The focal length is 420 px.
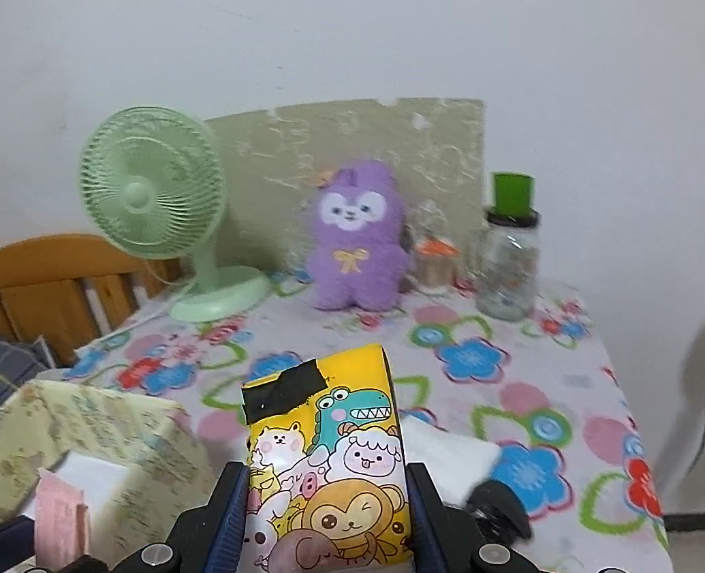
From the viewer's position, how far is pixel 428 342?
496 millimetres

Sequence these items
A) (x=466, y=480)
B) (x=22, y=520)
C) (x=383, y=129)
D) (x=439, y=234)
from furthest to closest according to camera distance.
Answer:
(x=439, y=234), (x=383, y=129), (x=466, y=480), (x=22, y=520)

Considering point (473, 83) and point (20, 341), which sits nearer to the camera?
point (473, 83)

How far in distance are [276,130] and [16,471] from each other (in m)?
0.590

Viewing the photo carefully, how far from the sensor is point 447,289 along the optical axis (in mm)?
619

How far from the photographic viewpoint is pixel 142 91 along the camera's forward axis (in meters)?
0.643

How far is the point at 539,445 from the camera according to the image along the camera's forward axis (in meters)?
0.330

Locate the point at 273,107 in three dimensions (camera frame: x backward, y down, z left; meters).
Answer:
(-0.625, -0.292, 0.119)

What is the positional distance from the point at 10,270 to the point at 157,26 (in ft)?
2.491

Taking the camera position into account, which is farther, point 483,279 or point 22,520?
point 483,279

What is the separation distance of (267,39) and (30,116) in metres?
0.594

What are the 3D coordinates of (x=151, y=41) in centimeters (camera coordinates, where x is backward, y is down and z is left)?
(-59.7, -45.8, 33.8)

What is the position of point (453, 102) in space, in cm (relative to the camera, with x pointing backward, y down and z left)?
(-56.9, -27.7, -14.9)

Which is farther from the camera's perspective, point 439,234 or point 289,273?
point 289,273

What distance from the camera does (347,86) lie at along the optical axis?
1.939ft

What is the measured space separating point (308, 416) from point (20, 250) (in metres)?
1.092

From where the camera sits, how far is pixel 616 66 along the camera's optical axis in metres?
0.474

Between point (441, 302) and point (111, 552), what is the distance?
50.9 cm

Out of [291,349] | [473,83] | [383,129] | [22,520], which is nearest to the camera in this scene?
[22,520]

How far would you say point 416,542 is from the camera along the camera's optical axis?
0.279ft

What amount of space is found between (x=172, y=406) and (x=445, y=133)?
524 mm

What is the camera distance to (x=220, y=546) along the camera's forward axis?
0.073 meters

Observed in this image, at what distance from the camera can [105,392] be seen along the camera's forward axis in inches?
11.25
